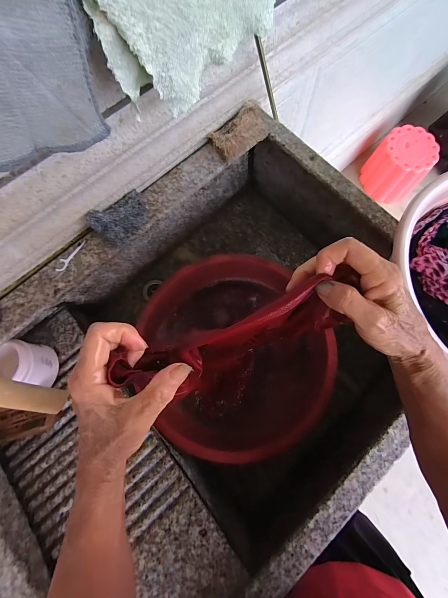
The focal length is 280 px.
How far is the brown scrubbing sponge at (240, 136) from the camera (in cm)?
51.3
